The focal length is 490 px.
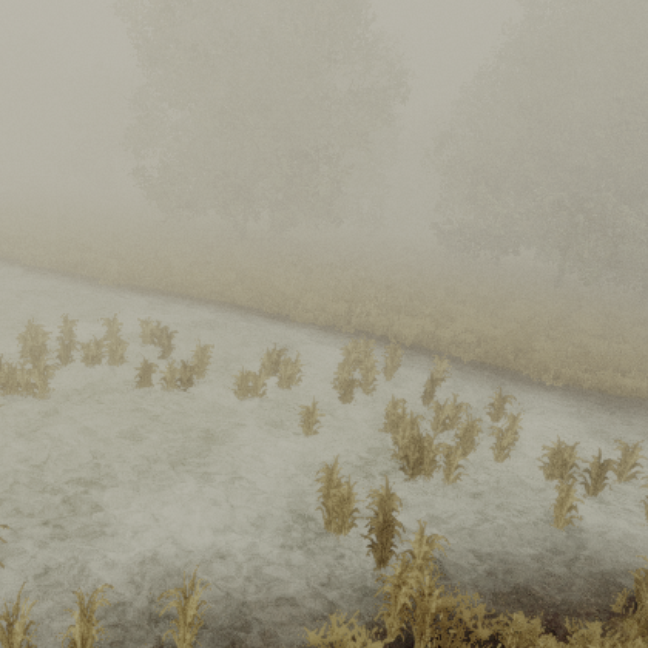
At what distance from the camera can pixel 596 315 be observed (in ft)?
70.9

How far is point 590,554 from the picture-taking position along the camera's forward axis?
631 centimetres

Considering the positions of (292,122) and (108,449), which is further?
(292,122)

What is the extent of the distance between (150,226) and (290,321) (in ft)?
60.4

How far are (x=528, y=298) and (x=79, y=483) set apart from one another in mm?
21319

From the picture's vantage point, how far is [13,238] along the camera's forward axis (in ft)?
58.0

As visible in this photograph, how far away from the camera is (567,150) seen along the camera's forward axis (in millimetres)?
27400

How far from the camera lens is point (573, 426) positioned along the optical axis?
1034cm

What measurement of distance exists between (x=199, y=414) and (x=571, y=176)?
24.4m

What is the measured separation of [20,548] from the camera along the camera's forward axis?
193 inches

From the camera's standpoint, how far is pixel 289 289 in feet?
54.9

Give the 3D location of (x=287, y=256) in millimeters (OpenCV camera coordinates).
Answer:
(-1815, -3231, 23790)

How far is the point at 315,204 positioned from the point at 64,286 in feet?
57.0

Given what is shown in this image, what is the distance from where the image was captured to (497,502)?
23.7 feet

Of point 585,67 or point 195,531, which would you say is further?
point 585,67

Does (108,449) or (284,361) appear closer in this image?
(108,449)

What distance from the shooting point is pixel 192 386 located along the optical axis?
885 cm

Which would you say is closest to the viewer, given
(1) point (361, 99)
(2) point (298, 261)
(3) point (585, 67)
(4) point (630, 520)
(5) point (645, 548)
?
(5) point (645, 548)

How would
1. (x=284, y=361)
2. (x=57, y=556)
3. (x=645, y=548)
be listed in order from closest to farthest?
(x=57, y=556)
(x=645, y=548)
(x=284, y=361)

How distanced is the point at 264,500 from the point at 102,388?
4405 mm

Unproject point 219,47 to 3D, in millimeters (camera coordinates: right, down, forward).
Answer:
(-4573, -12003, 21328)

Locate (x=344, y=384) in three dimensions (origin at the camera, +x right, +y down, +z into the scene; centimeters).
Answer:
(36, 114, 927)

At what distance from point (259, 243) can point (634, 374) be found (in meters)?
18.3
